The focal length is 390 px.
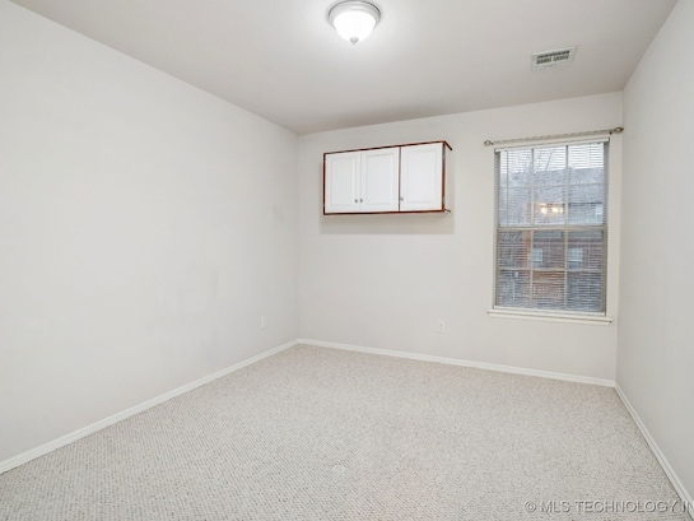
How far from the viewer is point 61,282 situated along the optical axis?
7.70 feet

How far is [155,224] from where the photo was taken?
9.68 feet

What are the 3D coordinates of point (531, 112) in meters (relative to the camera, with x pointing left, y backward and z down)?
(-1.70, -3.67, -1.36)

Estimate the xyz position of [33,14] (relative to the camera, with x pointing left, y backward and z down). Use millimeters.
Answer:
(1781, -2197, -1396)

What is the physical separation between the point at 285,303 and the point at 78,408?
2.39 meters

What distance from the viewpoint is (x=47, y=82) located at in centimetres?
227

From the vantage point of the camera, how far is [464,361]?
13.1ft

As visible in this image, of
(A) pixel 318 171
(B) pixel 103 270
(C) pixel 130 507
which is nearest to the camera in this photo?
(C) pixel 130 507

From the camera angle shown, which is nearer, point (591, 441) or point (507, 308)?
point (591, 441)

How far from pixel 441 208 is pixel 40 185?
120 inches

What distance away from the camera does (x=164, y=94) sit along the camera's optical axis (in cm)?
300

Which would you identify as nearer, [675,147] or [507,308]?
[675,147]

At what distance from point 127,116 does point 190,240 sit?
102 cm

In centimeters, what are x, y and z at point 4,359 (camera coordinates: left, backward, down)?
(186, -209, 54)

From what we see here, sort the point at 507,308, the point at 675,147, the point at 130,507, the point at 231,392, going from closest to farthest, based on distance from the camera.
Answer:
the point at 130,507 → the point at 675,147 → the point at 231,392 → the point at 507,308

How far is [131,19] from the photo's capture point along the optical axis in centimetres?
229

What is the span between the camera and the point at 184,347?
3200mm

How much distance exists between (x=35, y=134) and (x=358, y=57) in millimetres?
2070

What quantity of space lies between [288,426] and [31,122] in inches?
93.7

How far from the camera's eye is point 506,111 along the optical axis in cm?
376

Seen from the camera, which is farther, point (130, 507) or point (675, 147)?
point (675, 147)

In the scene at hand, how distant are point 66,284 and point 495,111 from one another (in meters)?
3.79

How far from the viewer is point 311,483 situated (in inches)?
78.1
